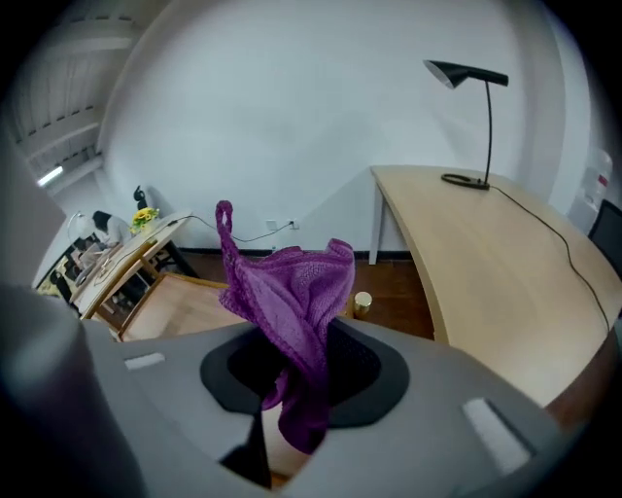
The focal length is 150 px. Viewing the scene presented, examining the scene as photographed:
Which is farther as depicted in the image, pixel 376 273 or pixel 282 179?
pixel 376 273

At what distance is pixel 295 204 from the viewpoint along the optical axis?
1012 mm

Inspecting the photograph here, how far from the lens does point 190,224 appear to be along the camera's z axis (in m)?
1.416

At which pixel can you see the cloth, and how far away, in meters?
[293,293], 0.092 meters

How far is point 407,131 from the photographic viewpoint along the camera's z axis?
1.838ft

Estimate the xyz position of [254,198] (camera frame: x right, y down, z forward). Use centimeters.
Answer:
(-43.9, -35.2, 105.4)

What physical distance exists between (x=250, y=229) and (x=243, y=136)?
0.749m

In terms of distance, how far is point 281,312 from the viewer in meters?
0.079

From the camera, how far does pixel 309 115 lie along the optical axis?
637 millimetres

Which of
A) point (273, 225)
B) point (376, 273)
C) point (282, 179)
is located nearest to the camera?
point (282, 179)

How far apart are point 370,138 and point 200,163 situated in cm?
127.1

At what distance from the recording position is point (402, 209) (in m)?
0.296

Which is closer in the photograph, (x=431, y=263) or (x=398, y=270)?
(x=431, y=263)

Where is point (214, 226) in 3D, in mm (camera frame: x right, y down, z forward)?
(-1008, -192, 1351)

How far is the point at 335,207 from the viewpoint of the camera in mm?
951

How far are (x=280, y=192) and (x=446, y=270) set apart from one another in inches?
39.30

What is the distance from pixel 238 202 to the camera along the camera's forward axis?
1.107m

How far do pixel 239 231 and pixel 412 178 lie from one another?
136.4cm
